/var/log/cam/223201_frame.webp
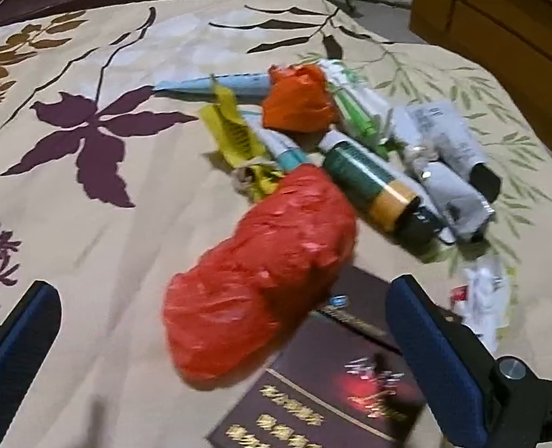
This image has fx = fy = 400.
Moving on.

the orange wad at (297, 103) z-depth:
222mm
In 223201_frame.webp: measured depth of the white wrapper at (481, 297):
155mm
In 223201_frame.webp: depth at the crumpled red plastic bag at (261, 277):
144mm
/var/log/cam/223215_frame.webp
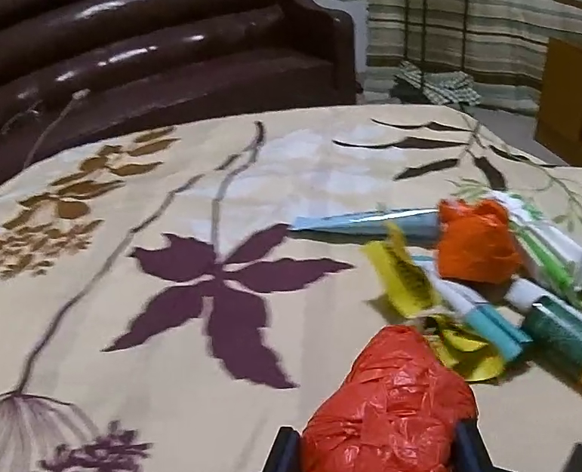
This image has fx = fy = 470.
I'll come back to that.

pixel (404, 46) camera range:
2068mm
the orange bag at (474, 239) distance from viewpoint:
206mm
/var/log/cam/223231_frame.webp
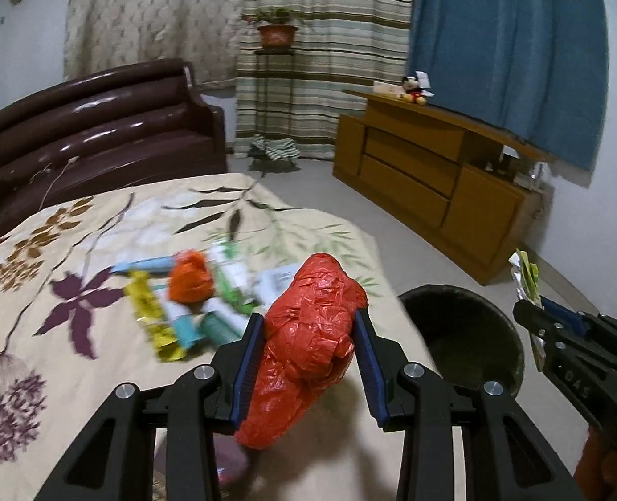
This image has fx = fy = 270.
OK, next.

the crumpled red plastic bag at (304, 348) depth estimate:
99mm
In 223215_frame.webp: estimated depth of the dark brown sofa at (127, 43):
1903mm
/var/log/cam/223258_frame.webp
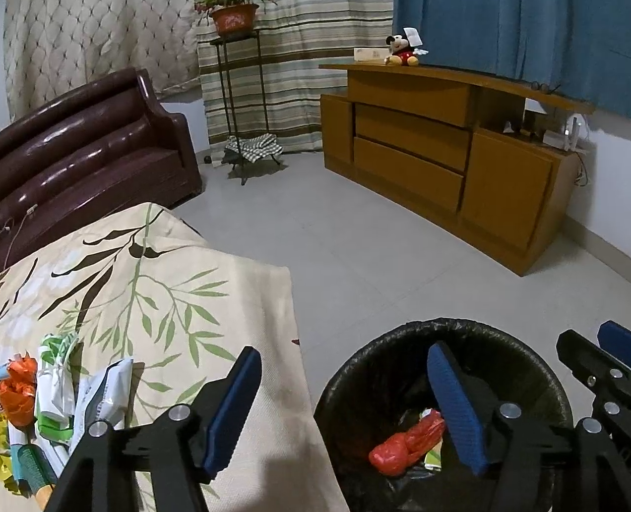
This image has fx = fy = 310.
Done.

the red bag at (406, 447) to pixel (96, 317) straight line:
340mm
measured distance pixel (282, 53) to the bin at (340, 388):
2126mm
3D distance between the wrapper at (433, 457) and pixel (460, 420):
298mm
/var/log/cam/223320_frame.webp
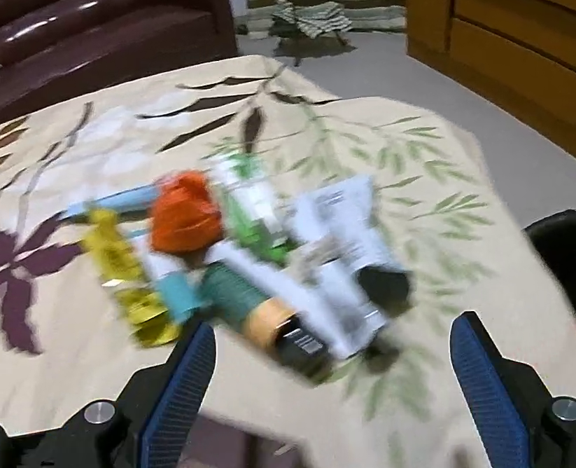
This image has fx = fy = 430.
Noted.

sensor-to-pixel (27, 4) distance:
1594mm
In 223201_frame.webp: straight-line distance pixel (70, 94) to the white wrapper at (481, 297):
307mm
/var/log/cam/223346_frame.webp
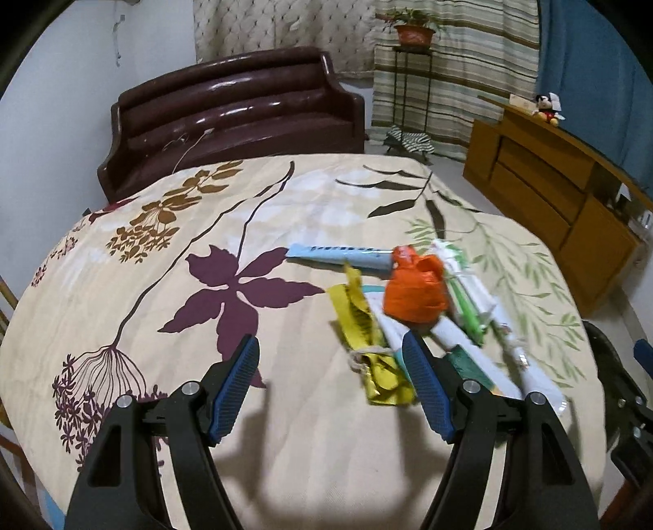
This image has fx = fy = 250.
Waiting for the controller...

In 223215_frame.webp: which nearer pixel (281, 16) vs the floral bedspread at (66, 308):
the floral bedspread at (66, 308)
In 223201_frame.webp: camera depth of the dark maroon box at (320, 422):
119mm
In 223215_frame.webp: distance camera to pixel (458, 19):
1900mm
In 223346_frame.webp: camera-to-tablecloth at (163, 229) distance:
255mm
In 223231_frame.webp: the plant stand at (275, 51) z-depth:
1554mm
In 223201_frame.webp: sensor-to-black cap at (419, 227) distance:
184mm
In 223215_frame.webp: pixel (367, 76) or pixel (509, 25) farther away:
pixel (367, 76)
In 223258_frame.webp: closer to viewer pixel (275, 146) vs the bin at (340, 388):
the bin at (340, 388)
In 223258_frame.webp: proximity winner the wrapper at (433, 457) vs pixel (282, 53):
the wrapper at (433, 457)
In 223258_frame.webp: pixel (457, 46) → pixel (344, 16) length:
785mm
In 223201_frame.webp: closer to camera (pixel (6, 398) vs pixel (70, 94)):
pixel (6, 398)
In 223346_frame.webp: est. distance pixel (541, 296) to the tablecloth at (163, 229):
415mm
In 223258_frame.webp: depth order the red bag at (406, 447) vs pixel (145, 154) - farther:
pixel (145, 154)
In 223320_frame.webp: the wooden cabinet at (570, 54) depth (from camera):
1023mm
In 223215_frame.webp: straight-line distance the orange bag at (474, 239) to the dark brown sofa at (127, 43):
2100mm
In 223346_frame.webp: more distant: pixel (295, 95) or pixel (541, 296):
pixel (295, 95)
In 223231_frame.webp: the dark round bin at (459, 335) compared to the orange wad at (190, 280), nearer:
the orange wad
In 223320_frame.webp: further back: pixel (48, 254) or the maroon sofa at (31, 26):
the maroon sofa at (31, 26)
